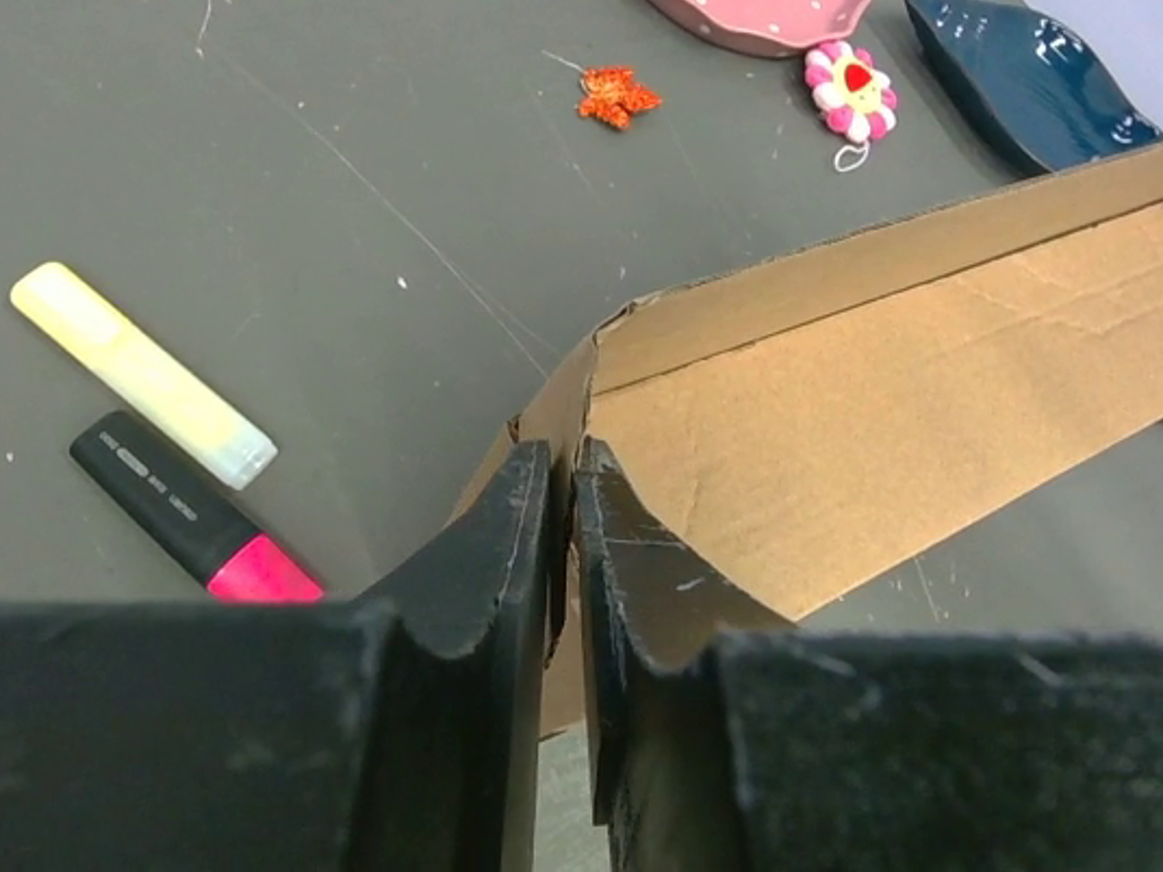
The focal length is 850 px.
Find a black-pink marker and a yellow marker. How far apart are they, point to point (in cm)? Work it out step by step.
Black-pink marker: at (170, 502), depth ≈ 30.4 cm
Yellow marker: at (50, 296), depth ≈ 31.8 cm
Difference in the image plane ≈ 9.2 cm
Depth difference = 31.8 - 30.4 = 1.4 cm
Total distance = sqrt(difference in the image plane^2 + depth difference^2) = sqrt(9.2^2 + 1.4^2) = 9.3 cm
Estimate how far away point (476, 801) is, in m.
0.06
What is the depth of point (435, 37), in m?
0.46
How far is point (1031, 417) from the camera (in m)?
0.22
